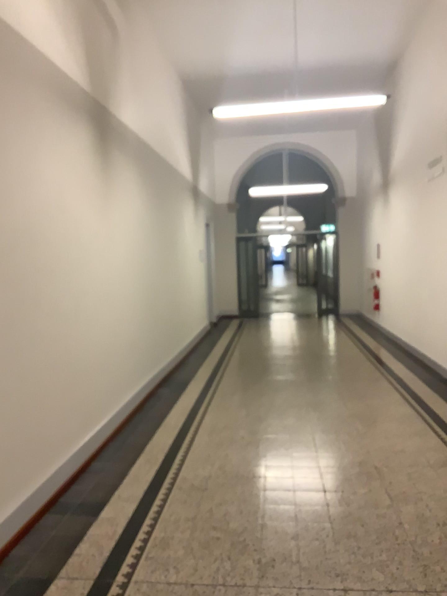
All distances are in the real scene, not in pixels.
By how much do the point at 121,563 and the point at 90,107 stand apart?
347 cm

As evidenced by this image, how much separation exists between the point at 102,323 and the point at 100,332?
0.33 feet

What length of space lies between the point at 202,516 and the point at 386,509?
3.64ft

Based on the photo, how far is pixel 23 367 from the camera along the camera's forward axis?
9.78 ft

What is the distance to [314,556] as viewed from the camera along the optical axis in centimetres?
257

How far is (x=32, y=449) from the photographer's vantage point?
3.04 metres

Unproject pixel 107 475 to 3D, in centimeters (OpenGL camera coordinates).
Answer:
(-83, -132, -360)

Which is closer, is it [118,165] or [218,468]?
[218,468]

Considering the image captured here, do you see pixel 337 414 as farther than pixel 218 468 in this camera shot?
Yes

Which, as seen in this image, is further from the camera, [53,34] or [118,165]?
[118,165]

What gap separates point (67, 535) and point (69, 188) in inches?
93.0

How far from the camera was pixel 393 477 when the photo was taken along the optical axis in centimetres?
344

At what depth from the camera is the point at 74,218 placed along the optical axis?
3.81m

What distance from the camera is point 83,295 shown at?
155 inches

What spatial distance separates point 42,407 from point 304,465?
74.7 inches

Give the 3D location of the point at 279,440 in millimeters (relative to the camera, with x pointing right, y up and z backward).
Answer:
(477, -1247, -4188)

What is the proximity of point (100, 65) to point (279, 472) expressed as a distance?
148 inches

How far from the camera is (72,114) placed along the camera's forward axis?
12.6 ft

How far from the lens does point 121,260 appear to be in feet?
16.2

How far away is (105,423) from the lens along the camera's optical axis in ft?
14.2

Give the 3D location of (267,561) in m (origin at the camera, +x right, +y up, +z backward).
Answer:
(0.23, -1.38, -2.55)
